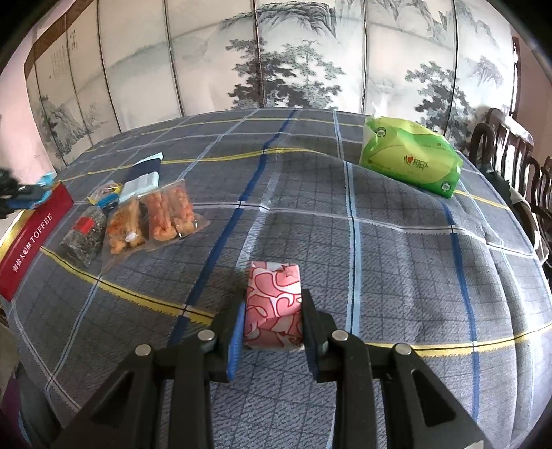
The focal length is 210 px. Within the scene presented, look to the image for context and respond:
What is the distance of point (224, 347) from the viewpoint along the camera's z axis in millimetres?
68

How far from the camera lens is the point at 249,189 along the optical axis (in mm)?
214

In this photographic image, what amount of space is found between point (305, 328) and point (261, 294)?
3.0 cm

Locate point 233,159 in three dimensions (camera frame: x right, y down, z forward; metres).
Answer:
(-0.053, -0.109, 0.272)

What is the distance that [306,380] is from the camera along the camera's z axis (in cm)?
9.4

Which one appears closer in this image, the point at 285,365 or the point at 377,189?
the point at 285,365

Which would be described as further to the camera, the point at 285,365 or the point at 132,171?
the point at 132,171

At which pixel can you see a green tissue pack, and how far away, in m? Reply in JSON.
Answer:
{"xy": [411, 161], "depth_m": 0.193}

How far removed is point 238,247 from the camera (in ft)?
0.523

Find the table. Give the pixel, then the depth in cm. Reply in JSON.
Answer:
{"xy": [397, 249], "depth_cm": 14.9}

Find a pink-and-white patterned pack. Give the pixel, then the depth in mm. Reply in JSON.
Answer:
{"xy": [274, 304], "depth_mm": 102}

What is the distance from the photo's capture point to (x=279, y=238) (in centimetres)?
16.3

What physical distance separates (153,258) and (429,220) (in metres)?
0.250

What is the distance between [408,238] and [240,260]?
142 mm

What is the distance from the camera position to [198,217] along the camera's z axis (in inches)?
7.06

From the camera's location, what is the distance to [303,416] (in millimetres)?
80

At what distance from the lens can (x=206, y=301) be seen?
127mm

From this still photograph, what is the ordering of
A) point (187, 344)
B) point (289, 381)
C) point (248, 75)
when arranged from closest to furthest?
point (187, 344), point (289, 381), point (248, 75)

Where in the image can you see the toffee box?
[33, 238]

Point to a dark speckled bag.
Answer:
(85, 237)

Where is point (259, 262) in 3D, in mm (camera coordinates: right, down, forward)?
(-7, 13, 120)

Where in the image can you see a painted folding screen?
[276, 55]

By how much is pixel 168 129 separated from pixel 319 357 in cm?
61.2
